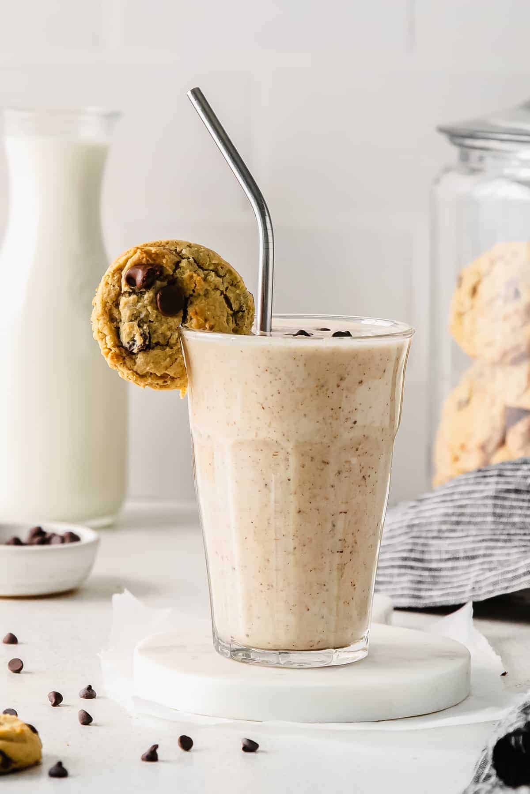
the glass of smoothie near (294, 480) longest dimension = 0.139 metres
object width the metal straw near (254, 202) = 0.005 metres
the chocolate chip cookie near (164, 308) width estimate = 0.061 metres
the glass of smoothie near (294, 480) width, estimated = 0.076 metres
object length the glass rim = 0.095 metres
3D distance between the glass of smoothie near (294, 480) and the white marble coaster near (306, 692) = 0.083 metres
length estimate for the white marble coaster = 0.131 metres
